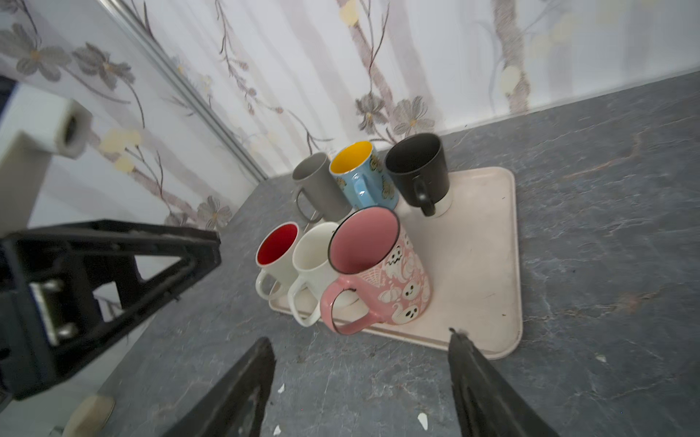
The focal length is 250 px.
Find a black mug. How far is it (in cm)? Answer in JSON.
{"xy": [426, 193], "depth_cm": 31.9}
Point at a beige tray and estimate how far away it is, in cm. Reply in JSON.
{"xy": [465, 243], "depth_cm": 33.8}
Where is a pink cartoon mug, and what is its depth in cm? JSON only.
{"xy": [375, 270], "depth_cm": 23.5}
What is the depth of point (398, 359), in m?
0.284
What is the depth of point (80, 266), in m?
0.122
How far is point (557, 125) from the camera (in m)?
0.404
